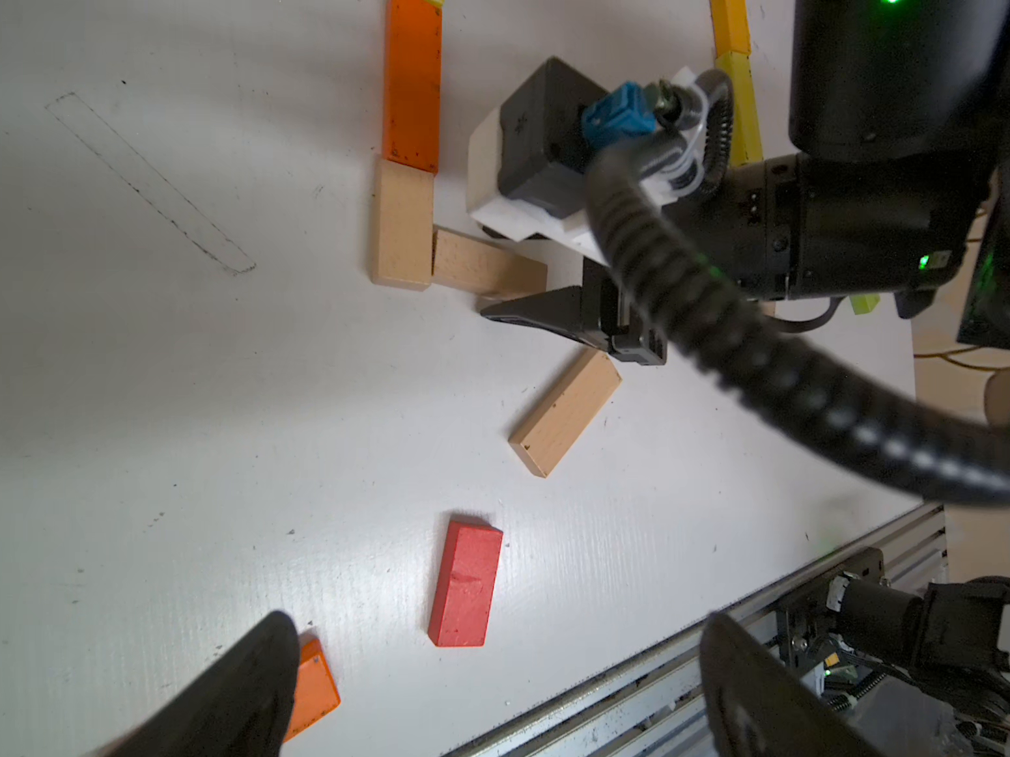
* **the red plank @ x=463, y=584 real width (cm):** 3
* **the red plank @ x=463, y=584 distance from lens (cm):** 24
